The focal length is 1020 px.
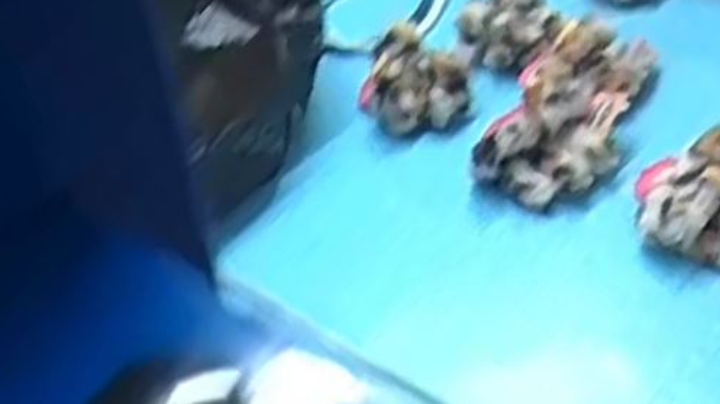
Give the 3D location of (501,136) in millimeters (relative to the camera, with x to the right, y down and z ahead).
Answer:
(95, -44, 684)

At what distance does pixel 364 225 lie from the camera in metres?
0.71

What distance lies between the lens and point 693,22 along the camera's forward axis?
826 millimetres

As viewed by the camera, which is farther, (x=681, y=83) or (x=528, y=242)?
(x=681, y=83)

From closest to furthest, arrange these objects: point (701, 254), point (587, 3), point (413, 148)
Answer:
1. point (701, 254)
2. point (413, 148)
3. point (587, 3)

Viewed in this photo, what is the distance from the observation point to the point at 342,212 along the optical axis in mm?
718

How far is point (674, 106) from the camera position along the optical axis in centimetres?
77.7

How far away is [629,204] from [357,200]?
0.19 meters

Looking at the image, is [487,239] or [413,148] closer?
[487,239]

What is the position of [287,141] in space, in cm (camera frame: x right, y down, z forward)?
(-5.2, -4.4, 73.3)

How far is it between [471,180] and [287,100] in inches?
5.67

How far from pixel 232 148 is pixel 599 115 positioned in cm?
25.1

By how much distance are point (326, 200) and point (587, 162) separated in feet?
0.60

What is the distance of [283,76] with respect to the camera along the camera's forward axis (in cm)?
70.9

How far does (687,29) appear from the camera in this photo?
822 millimetres

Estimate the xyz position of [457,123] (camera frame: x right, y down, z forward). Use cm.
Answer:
(7.3, -5.9, 77.3)

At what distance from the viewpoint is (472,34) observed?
830 mm

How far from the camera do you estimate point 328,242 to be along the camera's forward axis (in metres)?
0.70

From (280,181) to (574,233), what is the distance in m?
0.21

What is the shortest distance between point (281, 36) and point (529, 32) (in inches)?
9.18

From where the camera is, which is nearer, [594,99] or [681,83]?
[594,99]

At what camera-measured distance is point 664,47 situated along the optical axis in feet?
2.65

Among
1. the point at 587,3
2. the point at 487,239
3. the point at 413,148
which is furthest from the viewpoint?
the point at 587,3
